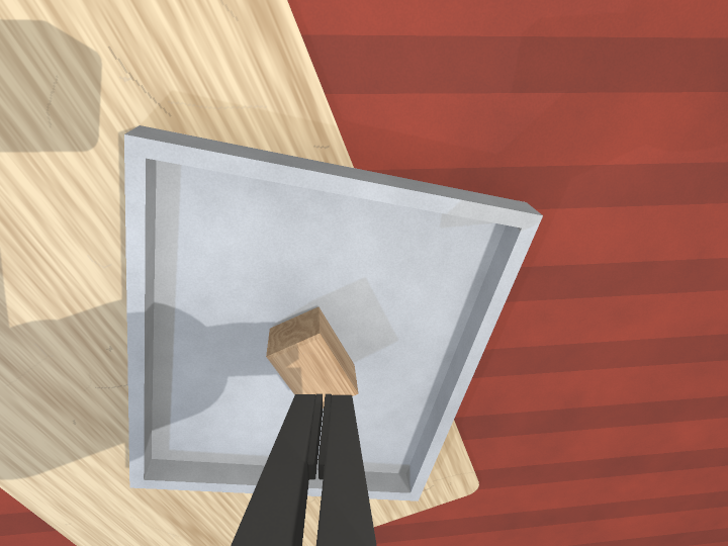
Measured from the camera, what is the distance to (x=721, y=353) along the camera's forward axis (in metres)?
0.26

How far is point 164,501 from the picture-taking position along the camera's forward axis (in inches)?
10.33

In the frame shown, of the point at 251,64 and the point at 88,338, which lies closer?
the point at 251,64

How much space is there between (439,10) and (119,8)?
107 millimetres

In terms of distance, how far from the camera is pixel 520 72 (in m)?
0.17

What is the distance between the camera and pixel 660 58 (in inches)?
6.87

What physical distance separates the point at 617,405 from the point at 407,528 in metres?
0.16

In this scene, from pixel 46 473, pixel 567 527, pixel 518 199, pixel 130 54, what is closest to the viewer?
pixel 130 54

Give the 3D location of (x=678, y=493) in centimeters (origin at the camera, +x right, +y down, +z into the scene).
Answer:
(22.7, 15.9, 32.2)

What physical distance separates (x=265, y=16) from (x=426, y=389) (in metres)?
0.18

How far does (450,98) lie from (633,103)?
7.7 cm

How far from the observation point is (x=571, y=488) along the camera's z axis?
30.5 centimetres

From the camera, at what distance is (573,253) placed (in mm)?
214

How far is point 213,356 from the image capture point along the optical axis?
8.38 inches

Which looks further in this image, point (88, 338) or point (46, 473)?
point (46, 473)

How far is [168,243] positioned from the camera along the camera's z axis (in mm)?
183

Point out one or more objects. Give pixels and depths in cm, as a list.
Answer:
- tray (284, 267): 19.4 cm
- block (311, 356): 19.0 cm

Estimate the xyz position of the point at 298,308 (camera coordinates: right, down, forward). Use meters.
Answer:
(-0.030, 0.016, 0.205)
